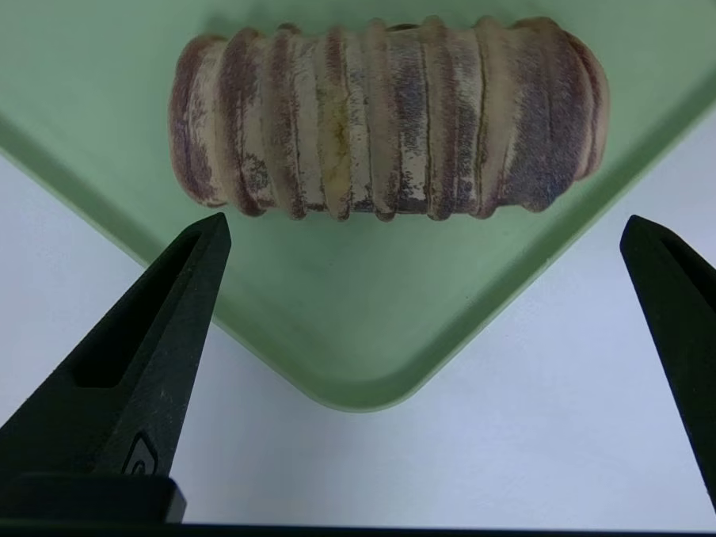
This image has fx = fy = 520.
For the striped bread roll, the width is 6.3 cm.
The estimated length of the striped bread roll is 14.4 cm.
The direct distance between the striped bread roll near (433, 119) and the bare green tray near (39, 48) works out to 15.3 cm.
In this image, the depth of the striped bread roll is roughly 16.2 cm.
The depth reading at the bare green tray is 19.2 cm.
